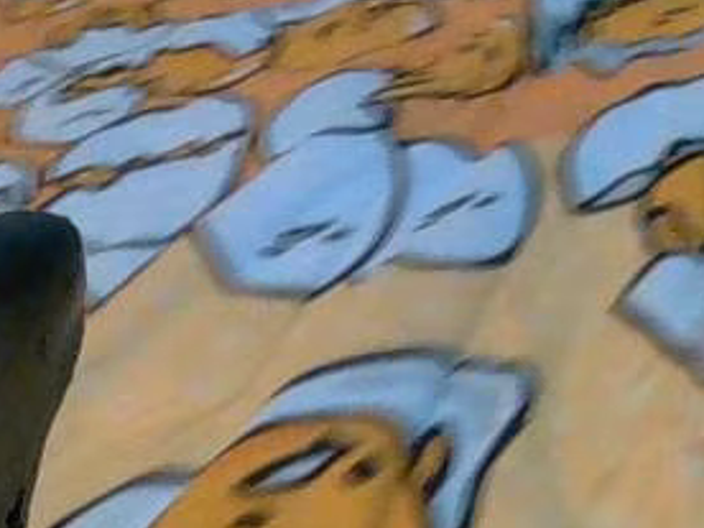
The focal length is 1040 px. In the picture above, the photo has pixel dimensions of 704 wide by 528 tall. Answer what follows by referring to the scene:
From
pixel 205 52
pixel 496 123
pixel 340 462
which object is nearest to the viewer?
pixel 340 462

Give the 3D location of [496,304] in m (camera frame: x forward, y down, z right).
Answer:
(0.426, 0.016, 0.057)

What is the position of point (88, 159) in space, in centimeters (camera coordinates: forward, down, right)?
(67.5, -6.8, -17.3)

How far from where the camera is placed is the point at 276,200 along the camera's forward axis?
543 mm

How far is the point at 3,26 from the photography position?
0.99 meters

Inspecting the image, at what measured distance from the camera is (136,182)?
2.035 feet

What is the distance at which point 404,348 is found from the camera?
1.347ft

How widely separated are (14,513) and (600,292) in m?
0.36

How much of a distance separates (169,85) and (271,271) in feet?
1.08

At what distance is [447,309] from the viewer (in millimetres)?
427

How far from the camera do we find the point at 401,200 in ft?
1.69

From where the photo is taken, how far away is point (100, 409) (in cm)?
42.0

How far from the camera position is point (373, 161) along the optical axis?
559mm

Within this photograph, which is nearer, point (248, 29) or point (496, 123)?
point (496, 123)

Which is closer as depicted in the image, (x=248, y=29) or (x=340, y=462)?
(x=340, y=462)

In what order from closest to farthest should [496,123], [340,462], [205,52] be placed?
[340,462] → [496,123] → [205,52]

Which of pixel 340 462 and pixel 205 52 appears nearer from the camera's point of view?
pixel 340 462

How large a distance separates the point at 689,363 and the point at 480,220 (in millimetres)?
135

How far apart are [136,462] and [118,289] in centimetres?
14.1

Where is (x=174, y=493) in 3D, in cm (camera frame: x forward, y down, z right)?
(36.5, 7.9, -6.2)

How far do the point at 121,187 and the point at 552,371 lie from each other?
324 millimetres

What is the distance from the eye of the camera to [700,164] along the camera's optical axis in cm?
48.9

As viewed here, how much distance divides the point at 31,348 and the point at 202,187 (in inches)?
19.86
